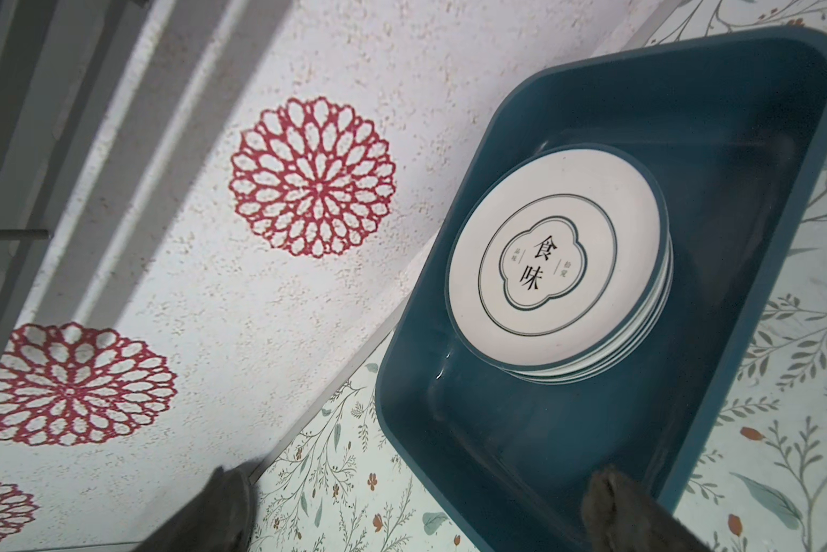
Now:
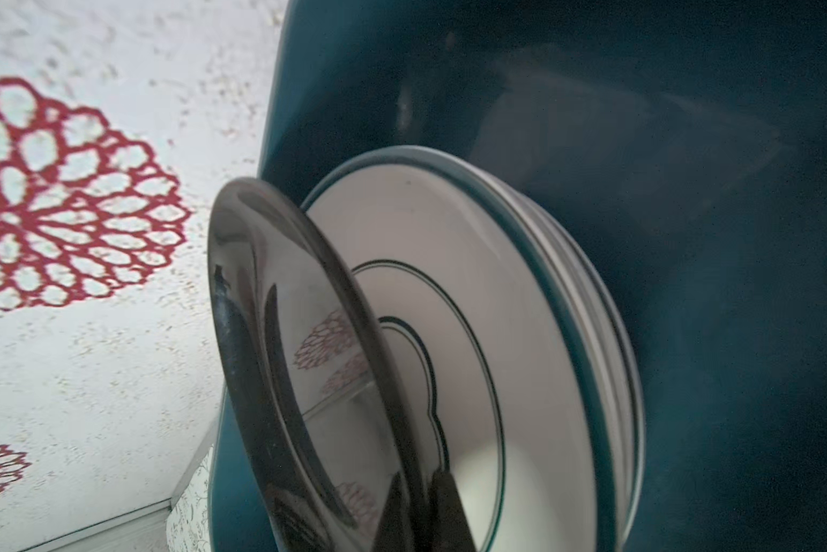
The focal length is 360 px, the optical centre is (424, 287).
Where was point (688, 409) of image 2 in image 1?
[688, 247]
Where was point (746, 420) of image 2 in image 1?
[712, 242]
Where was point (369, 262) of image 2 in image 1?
[535, 197]
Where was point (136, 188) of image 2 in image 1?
[375, 188]
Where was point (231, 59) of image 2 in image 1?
[448, 133]
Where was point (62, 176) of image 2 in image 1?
[353, 171]
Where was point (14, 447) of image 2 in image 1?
[178, 380]
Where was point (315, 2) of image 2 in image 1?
[512, 107]
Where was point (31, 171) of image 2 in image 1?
[343, 165]
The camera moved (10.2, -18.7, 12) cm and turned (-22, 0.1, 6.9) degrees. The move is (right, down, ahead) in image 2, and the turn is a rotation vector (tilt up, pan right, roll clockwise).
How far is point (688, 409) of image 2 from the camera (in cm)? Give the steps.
In image 1: (688, 247)
Lens distortion: small
With the camera's turn undone = (688, 247) rotated by (22, -0.1, -6.9) degrees = (710, 55)
Disparity in y = 55 - 409 = -354 px
Pixels from centre = 55 - 287 = -232 px
Depth = (focal length * move down - pixels from centre * move ahead) / disparity = (360 * (-18.7) - (-232) * 12) / (-354) = (-6732 - (-2784)) / (-354) = -3948 / (-354) = 11.2 cm
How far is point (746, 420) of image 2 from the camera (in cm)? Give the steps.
In image 1: (712, 242)
Lens distortion: small, but non-square pixels can throw off triangulation
Depth by eye ~ 10.7 cm
